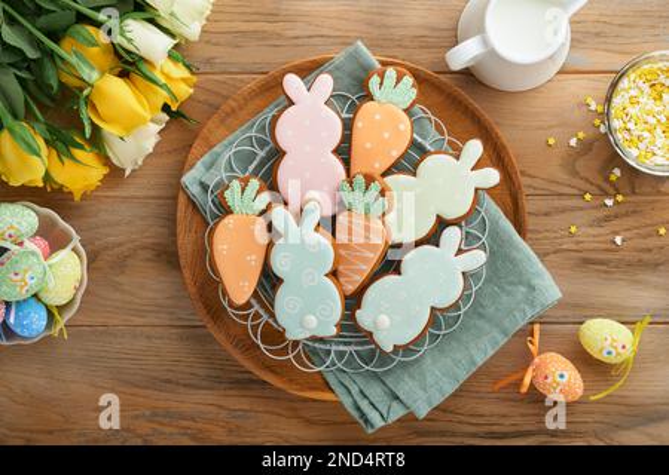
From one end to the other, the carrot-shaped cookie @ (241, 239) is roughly 11 cm.
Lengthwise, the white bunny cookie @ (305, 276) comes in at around 11 cm.
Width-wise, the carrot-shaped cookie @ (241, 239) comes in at 5 cm.
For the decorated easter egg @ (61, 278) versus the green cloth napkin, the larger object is the green cloth napkin.
